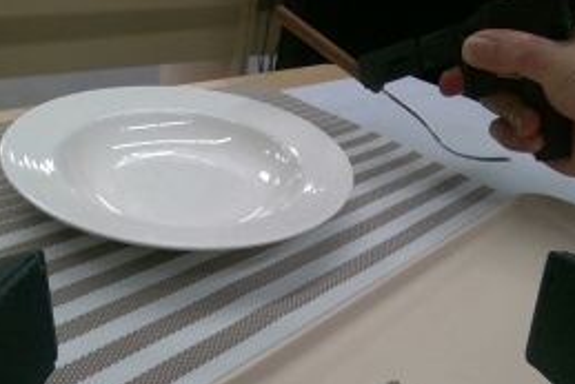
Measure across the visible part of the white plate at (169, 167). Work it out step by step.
Actual size ~ 20.2 cm
Opposite edges: (3, 167), (349, 167)
Size in pixels = 349 - 3 = 346 px
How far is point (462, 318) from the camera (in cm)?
25.3
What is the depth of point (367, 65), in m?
0.342
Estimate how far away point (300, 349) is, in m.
0.214
